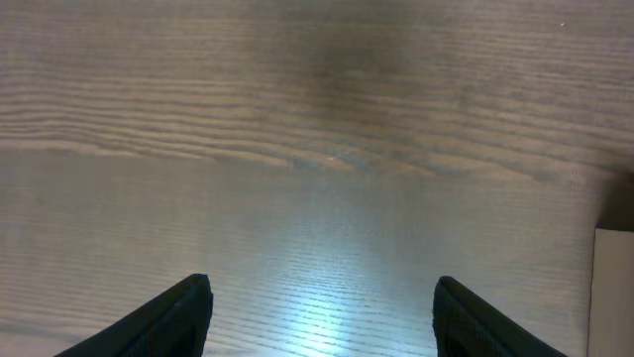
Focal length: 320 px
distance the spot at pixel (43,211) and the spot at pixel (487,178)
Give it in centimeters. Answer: 45.3
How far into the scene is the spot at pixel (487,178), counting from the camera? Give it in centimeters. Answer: 29.6
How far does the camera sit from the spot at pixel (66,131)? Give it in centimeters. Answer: 33.9
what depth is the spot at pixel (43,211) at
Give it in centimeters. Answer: 33.8
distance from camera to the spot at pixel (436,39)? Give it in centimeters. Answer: 30.5
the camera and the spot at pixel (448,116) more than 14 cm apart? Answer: yes
